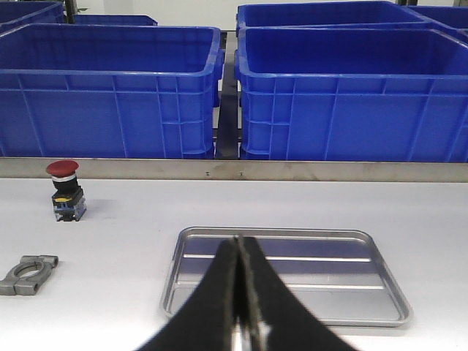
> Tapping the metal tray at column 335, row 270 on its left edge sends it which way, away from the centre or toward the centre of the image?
away from the centre
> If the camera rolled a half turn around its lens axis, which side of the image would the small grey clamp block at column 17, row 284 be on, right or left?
right
